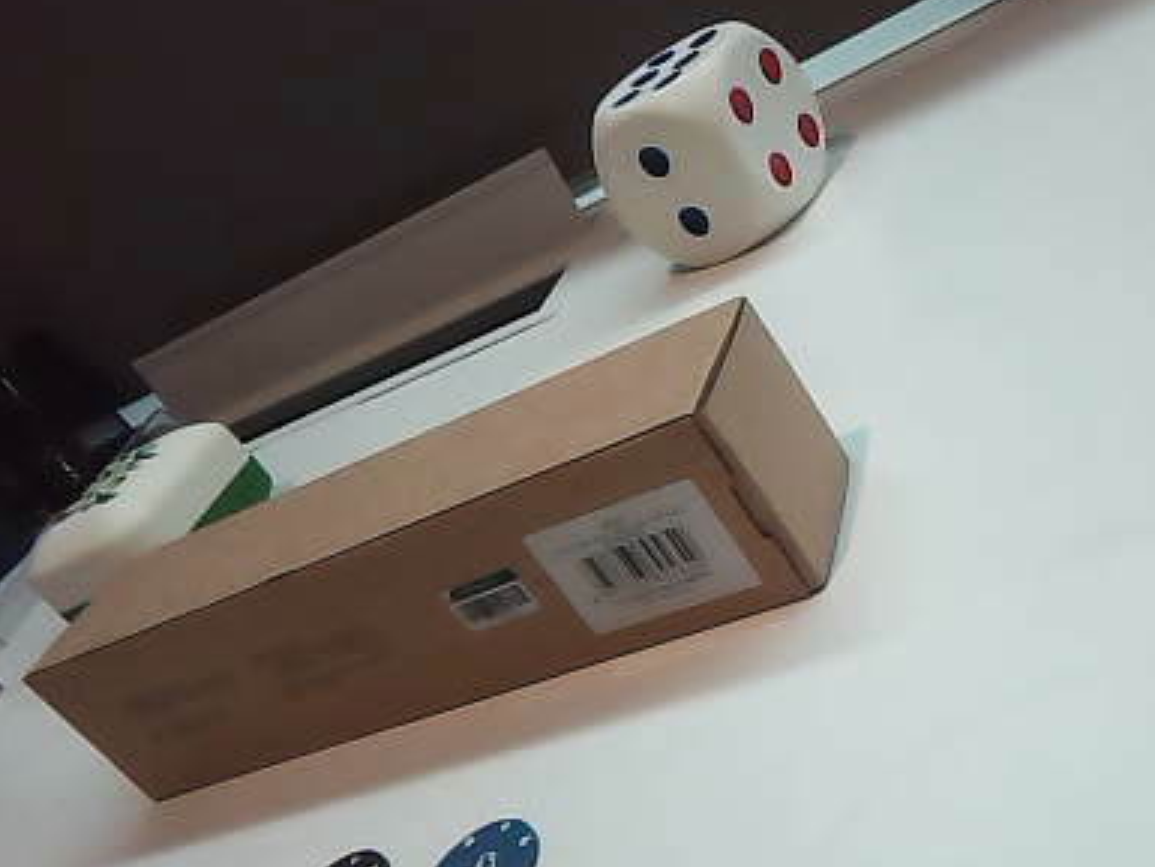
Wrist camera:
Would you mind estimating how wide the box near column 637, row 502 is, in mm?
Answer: I'd say 88 mm.
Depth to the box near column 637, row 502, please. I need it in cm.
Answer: 37.5 cm from the camera.
